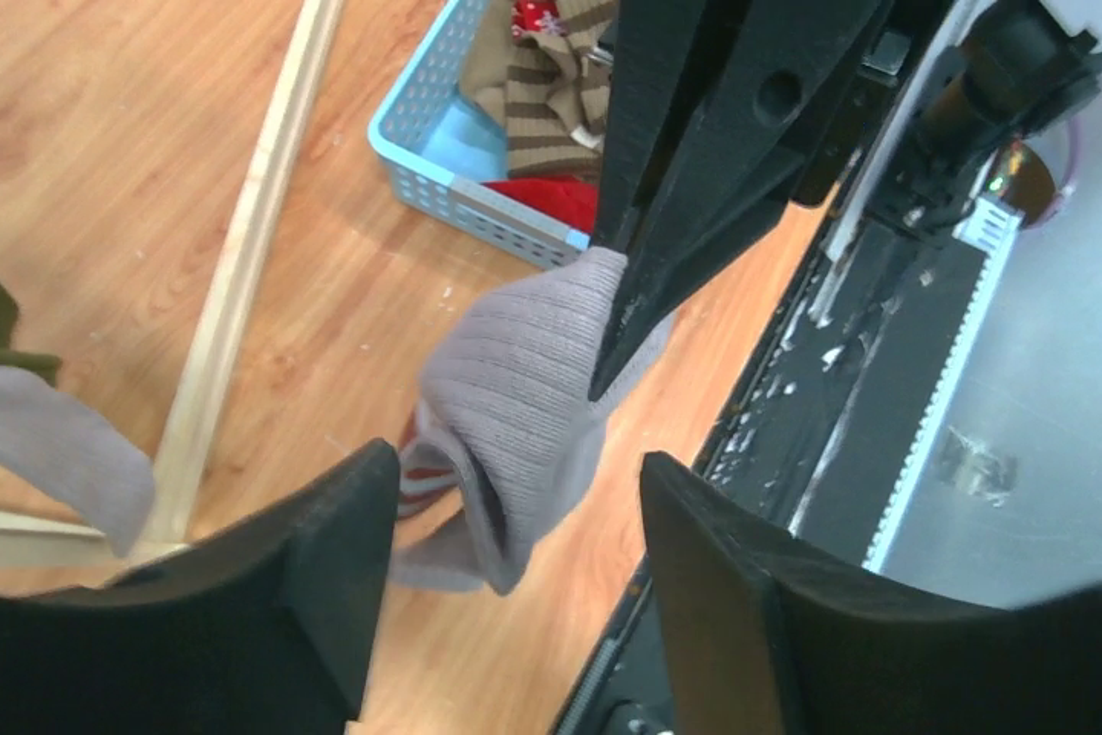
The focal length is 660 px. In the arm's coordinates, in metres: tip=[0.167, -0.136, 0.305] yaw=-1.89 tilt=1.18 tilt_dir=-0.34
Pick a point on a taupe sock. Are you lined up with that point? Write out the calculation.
Taupe sock: at (533, 383)
Going straight down, the gripper lands at: (516, 456)
Offset right in the image ≈ 0.003 m
Offset up in the image ≈ 0.015 m
Image right, in the arm's axes = (cos(yaw), sin(yaw)) = (cos(-1.89), sin(-1.89)) = (-0.314, -0.949)
Image up, in the arm's axes = (-sin(yaw), cos(yaw)) = (0.949, -0.314)
Move = offset right × image right + offset up × image up = 0.003 × (-0.314, -0.949) + 0.015 × (0.949, -0.314) = (0.013, -0.008) m
Goal = tip + move = (0.167, -0.136) + (0.013, -0.008) = (0.180, -0.144) m
Distance to move = √(0.013² + (-0.008)²) = 0.015 m
Lined up (within 0.02 m)? 0.015 < 0.02, so yes
